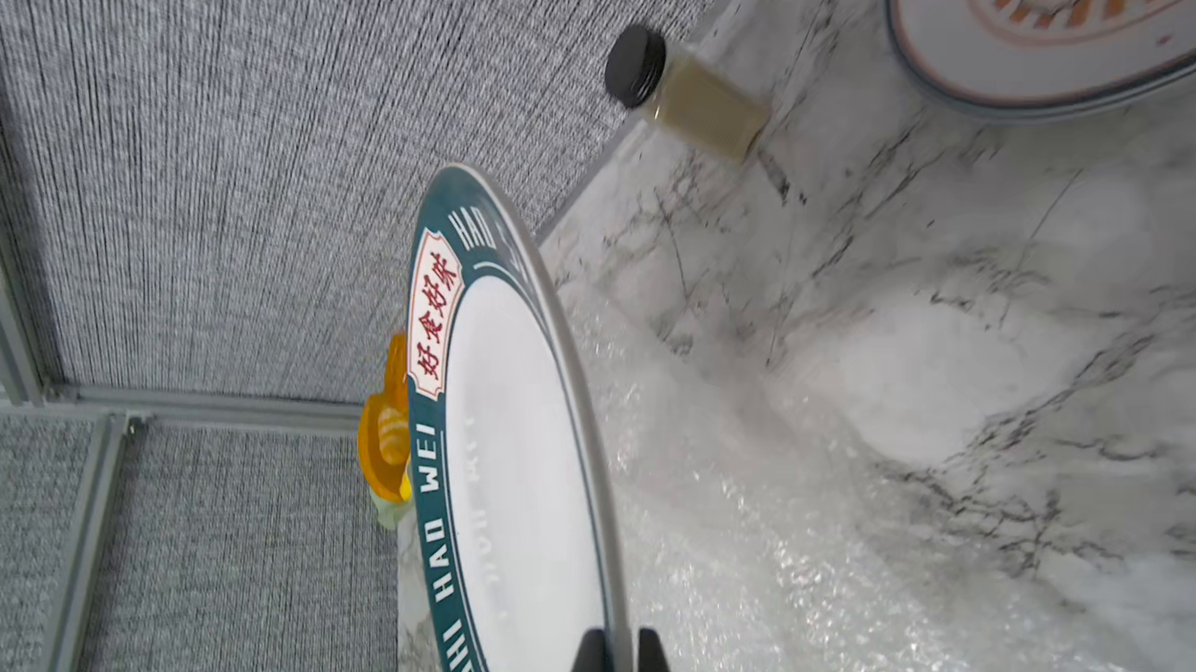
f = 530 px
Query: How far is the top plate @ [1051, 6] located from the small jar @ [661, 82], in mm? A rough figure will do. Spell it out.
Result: One hundred eighty-six millimetres
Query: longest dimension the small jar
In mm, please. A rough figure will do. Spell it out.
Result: One hundred nine millimetres
